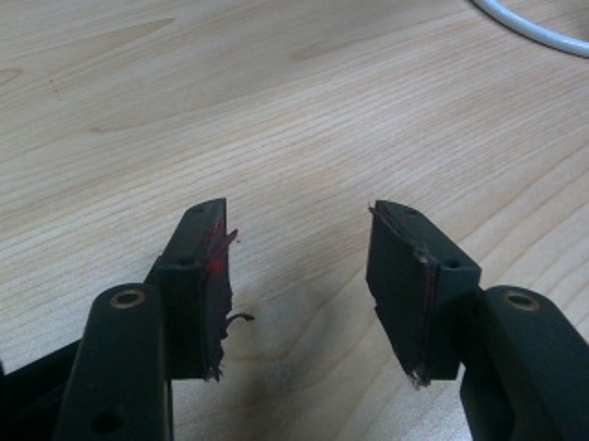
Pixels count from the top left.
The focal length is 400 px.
distance camera to point [260, 298]: 12 cm
measured distance point [221, 149] to the worktop at [57, 118]: 7 cm
est. distance point [282, 329] to point [313, 197]: 5 cm
greater camera distance (point [282, 329], point [542, 247]): point [542, 247]
nearest pick (point [313, 197], point [323, 83]): point [313, 197]
point [323, 83] distance from point [542, 247]: 10 cm
depth reading for the worktop at [57, 118]: 15 cm
distance camera to point [424, 287]: 8 cm
